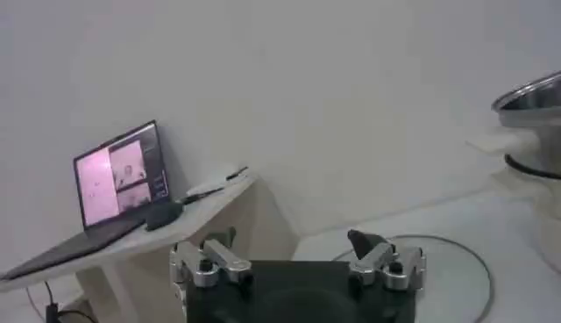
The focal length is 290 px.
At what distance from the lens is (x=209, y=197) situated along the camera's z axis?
0.69 meters

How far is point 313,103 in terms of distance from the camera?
71.9 centimetres

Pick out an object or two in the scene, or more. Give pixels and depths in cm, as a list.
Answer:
- steamer (536, 114): 28.0 cm
- laptop (118, 181): 90.6 cm
- cover (452, 277): 43.9 cm

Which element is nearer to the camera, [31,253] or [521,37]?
[521,37]

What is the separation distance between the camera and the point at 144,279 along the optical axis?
1.05 meters

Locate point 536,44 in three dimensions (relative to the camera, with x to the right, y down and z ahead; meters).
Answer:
(0.499, -0.227, 0.557)

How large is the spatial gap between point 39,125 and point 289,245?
0.99 m

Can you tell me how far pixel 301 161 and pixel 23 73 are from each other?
102.4 cm

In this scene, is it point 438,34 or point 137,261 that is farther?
point 137,261

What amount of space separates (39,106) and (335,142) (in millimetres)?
1035

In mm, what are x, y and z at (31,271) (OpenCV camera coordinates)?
(-548, 242, 636)

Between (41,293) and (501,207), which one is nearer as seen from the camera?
(501,207)

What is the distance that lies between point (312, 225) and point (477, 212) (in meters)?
0.38

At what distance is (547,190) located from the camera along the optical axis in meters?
0.30

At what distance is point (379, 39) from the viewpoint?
0.64 m

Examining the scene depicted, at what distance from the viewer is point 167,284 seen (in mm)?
1014

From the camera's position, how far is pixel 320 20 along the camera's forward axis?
0.67 meters

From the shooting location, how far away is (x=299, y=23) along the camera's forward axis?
685 mm
